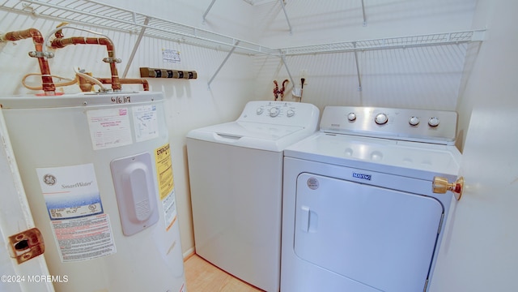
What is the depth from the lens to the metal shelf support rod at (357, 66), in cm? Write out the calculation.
Edge pixels: (354, 41), (360, 91)
True size across the view ~ 41.1 cm
Size in pixels = sqrt((360 - 354)**2 + (91 - 41)**2) = 50 px
Focal length ~ 220 px
Distance from the camera = focal length * true size / size in pixels = 220 * 41.1 / 50 = 180.8 cm
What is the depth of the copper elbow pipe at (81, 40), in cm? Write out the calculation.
Edge pixels: (51, 41), (120, 89)
True size across the view ~ 31.0 cm
Size in pixels = sqrt((120 - 51)**2 + (89 - 41)**2) = 84 px
Distance from the camera = focal length * true size / size in pixels = 220 * 31.0 / 84 = 81.2 cm
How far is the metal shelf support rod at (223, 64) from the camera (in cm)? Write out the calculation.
Edge pixels: (238, 40), (207, 87)
True size across the view ~ 45.6 cm
Size in pixels = sqrt((238 - 207)**2 + (87 - 40)**2) = 56 px
Distance from the camera = focal length * true size / size in pixels = 220 * 45.6 / 56 = 179.1 cm
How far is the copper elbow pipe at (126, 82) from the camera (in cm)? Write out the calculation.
Edge pixels: (97, 79), (149, 84)
True size across the view ~ 24.7 cm
Size in pixels = sqrt((149 - 97)**2 + (84 - 79)**2) = 52 px
Distance from the camera = focal length * true size / size in pixels = 220 * 24.7 / 52 = 104.5 cm
